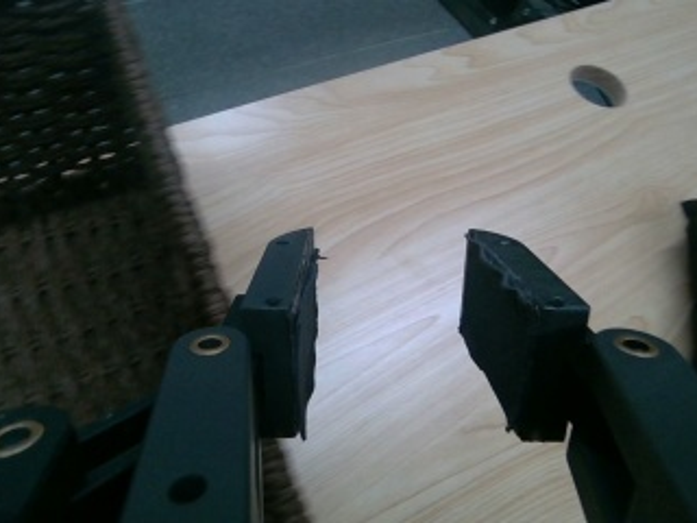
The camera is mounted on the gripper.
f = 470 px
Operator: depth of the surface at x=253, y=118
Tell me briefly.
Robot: 12.5 in or so.
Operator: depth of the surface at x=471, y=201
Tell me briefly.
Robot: 12.3 in or so.
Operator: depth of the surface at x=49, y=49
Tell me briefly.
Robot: 8.6 in or so.
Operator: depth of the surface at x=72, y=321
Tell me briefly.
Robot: 9.2 in or so.
